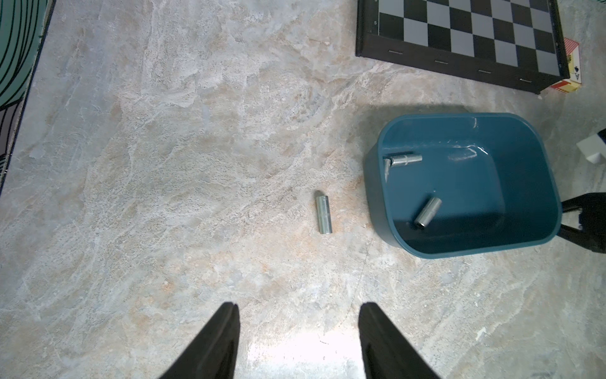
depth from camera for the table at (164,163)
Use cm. roughly 27.7 centimetres
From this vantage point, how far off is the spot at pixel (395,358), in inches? roughly 2.5 inches
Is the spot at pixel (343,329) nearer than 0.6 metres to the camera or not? yes
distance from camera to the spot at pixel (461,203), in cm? roughly 32.5 centimetres
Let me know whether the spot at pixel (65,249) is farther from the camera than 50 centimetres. no
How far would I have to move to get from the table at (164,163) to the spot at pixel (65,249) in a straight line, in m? roughly 0.139 metres
